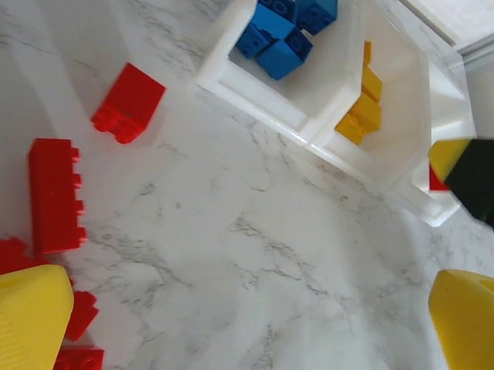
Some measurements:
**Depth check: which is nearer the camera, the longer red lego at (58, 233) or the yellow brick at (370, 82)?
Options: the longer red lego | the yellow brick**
the longer red lego

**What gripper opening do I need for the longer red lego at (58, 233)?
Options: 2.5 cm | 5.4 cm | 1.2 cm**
2.5 cm

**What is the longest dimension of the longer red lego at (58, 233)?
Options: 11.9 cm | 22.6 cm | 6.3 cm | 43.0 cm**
6.3 cm

